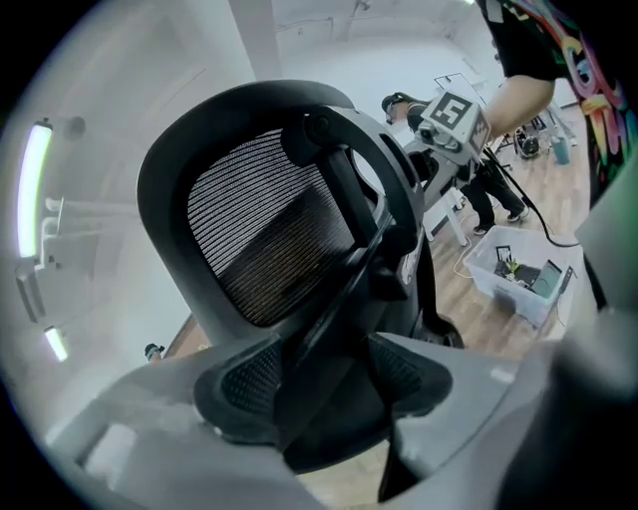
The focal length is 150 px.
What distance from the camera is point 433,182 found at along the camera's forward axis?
178 mm

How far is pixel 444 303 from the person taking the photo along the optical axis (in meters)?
0.938

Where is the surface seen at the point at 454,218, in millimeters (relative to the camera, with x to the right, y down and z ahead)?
(1221, -341, 1094)

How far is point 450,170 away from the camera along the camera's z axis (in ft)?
0.530

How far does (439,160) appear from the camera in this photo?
0.172 m

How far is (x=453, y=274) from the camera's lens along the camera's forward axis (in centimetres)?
105.4

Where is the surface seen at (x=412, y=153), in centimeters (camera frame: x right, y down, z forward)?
(15.5, -17.4, 20.4)

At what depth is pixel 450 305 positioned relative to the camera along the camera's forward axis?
88.5 cm

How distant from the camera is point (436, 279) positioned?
3.845 ft

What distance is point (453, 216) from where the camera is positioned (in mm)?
1093

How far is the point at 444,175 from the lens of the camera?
16.7 centimetres
